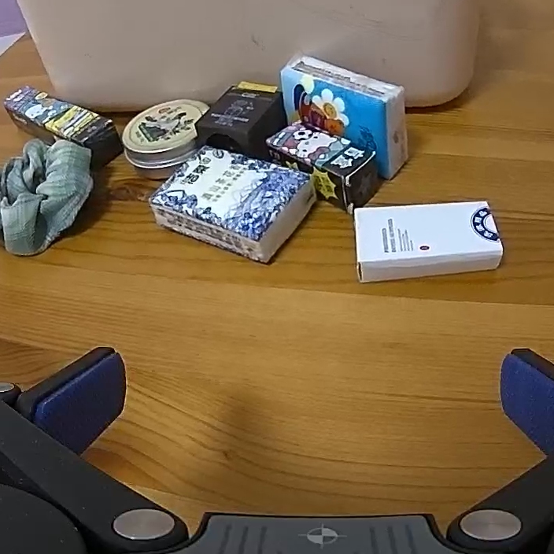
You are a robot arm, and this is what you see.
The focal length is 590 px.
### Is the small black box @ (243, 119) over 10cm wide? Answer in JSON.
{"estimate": false}

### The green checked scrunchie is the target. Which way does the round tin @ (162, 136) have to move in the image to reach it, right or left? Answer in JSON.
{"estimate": "left"}

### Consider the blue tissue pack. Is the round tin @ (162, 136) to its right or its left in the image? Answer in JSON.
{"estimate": "left"}

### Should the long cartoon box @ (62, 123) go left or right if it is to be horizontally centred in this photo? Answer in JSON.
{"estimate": "right"}

